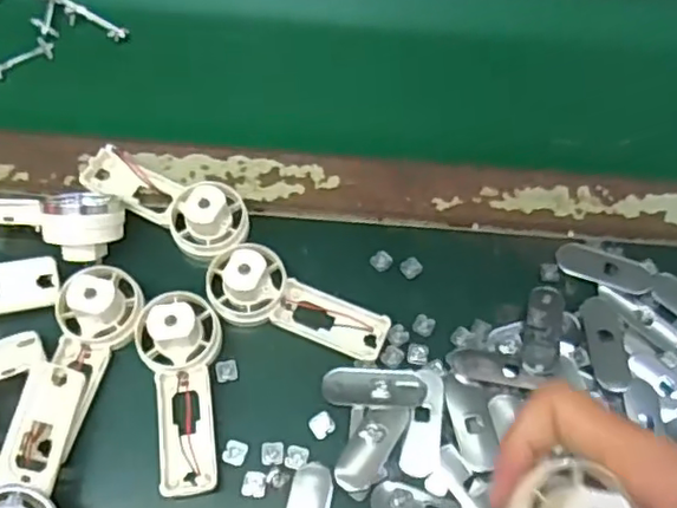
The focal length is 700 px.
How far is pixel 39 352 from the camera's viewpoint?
330 mm

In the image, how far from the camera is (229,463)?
12.82 inches

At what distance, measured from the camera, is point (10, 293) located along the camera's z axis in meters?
0.345

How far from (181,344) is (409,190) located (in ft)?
0.494

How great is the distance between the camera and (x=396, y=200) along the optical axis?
0.391 meters

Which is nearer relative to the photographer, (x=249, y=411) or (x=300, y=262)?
(x=249, y=411)

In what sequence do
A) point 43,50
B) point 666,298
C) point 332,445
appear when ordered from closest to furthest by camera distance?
point 332,445
point 666,298
point 43,50

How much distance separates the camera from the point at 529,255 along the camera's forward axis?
37.8cm

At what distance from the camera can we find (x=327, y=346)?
351 millimetres

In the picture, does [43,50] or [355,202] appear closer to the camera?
[355,202]

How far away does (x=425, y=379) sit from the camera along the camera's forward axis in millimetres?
341

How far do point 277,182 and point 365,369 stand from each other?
11.9cm

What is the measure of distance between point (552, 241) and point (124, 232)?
22.8cm

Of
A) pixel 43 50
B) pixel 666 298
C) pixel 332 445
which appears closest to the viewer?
pixel 332 445

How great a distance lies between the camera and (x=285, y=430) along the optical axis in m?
0.333

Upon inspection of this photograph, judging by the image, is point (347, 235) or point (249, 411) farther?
point (347, 235)

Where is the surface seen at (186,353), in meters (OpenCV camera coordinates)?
(-0.072, 0.047, 0.336)

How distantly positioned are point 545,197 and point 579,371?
10.2cm

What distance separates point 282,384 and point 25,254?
156mm

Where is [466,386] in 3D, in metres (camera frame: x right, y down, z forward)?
(0.062, 0.065, 0.341)

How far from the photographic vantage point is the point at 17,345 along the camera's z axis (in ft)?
1.093

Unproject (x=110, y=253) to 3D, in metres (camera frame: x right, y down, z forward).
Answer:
(-0.118, 0.000, 0.368)
